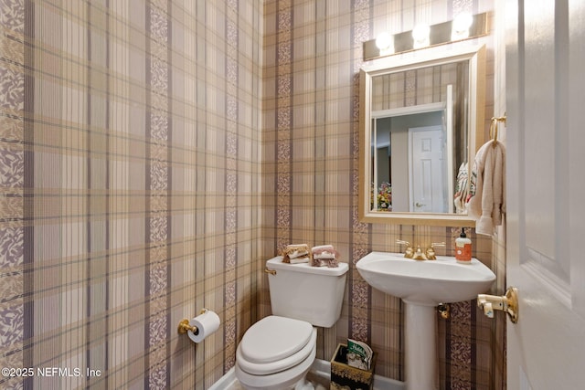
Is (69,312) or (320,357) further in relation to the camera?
(320,357)

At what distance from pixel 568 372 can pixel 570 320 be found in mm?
66

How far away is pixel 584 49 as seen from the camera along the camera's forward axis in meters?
0.31

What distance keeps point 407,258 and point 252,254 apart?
0.99 meters

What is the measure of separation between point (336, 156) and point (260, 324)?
1.11 metres

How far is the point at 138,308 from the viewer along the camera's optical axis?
1.18 metres

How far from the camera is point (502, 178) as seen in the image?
114 cm

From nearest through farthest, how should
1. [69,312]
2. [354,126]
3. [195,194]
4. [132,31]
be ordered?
[69,312], [132,31], [195,194], [354,126]

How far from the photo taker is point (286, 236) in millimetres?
1987

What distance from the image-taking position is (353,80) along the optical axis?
1801mm

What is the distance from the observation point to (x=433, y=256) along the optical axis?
1530mm

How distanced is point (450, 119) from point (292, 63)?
1081 millimetres

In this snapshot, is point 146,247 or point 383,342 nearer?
point 146,247

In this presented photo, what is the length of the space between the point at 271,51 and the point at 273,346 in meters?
1.89

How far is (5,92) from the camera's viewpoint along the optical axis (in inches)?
31.5

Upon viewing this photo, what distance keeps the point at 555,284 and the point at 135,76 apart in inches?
55.8

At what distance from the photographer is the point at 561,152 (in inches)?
15.1

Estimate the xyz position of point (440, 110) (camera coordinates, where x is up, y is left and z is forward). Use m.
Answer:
(0.48, -0.84, 1.62)

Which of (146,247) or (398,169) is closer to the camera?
(146,247)

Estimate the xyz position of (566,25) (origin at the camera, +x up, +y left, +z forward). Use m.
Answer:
(0.22, -0.36, 0.37)

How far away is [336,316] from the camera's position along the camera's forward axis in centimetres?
174

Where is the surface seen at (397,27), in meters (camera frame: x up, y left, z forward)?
(0.99, -0.62, 1.69)

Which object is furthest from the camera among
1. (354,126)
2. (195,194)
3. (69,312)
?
(354,126)
